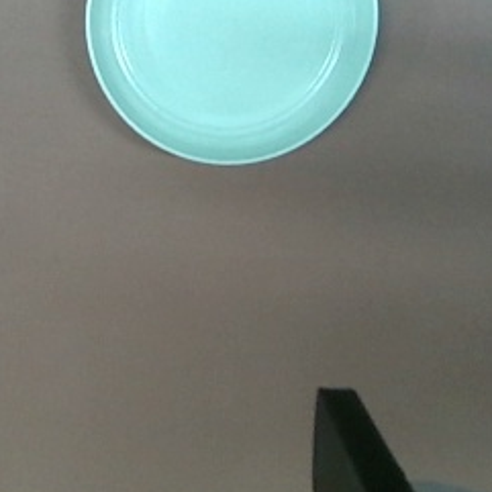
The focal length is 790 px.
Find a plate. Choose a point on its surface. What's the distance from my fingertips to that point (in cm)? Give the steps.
Where the fingertips would meet: at (83, 432), depth ≈ 16.4 cm
Plate: at (233, 11), depth ≈ 55.5 cm
Forward = object depth − fingertip depth = 55.5 − 16.4 = 39.1 cm
Right of the fingertips ≈ 8.1 cm
Down from the fingertips ≈ -14.8 cm
Distance = √(forward² + right² + down²) = √(39.1² + 8.1² + (-14.8)²) = 42.6 cm
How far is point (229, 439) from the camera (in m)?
0.64
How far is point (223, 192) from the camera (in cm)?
59.1
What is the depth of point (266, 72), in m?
0.56
